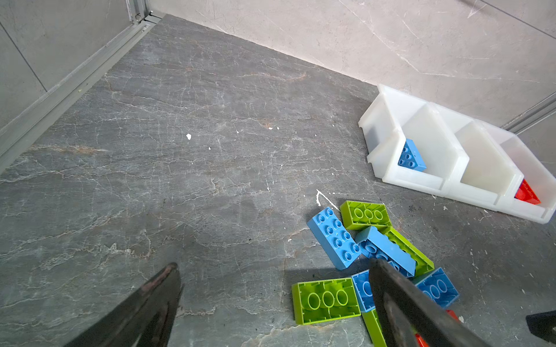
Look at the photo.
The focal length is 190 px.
> From the wrist camera's view, on which side of the gripper, left or right, could another object sit without sharing the green brick near (362, 214)'s side?
left
> If the items were numbered upward starting from the bottom of the picture, which of the green brick near (362, 214) or the narrow lime green lego near (325, 300) gets the larger number?
the green brick
> From the camera's view, is it false that the green brick near (362, 214) is to the left of the gripper?
yes
